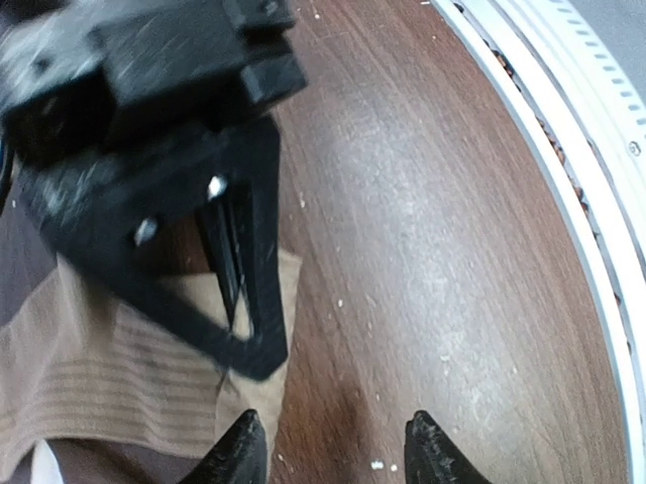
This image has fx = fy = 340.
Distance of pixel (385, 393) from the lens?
0.123 meters
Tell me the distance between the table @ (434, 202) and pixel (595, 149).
0.112 meters
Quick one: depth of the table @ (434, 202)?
0.139 meters
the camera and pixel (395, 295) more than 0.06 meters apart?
yes
